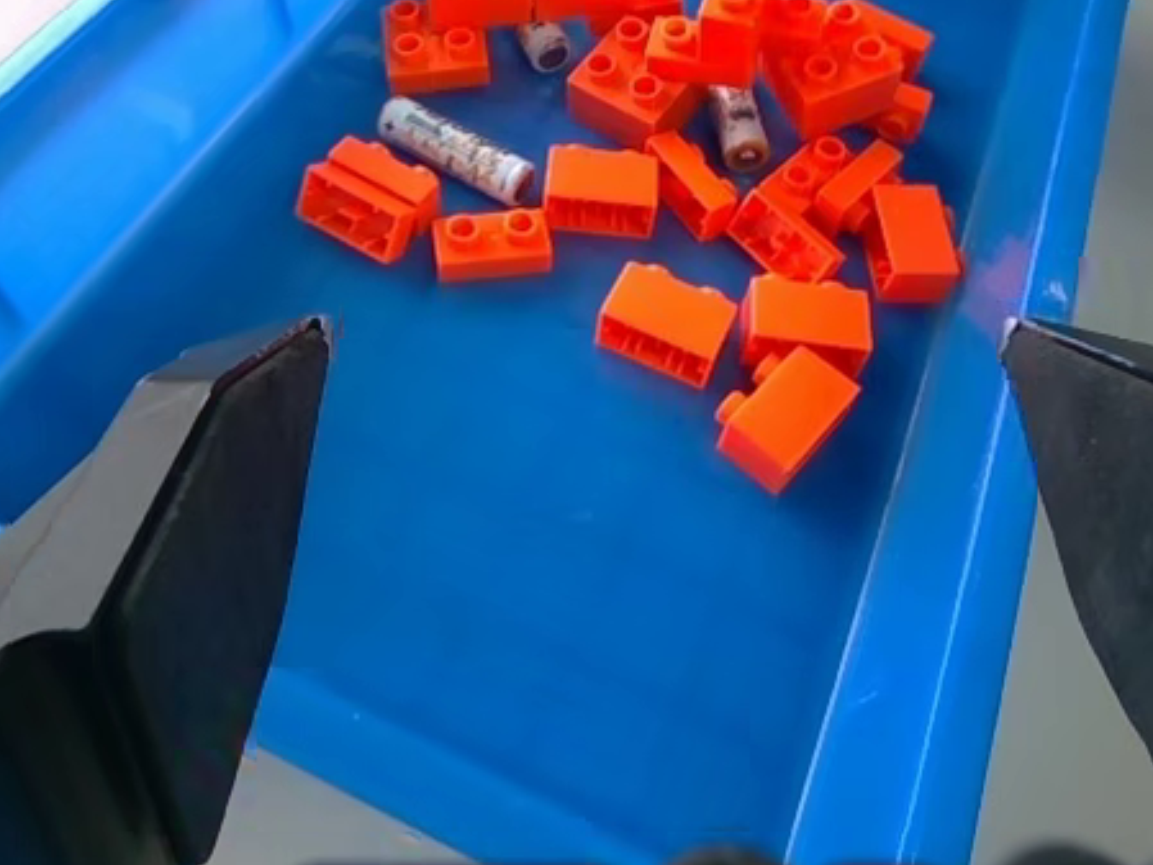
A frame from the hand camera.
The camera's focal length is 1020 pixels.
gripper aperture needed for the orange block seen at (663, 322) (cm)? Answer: 2.9 cm
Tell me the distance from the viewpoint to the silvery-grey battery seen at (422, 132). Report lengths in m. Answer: 0.270 m
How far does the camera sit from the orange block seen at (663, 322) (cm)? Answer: 23.8 cm
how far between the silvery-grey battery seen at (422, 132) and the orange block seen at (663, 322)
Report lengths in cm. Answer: 8.5 cm
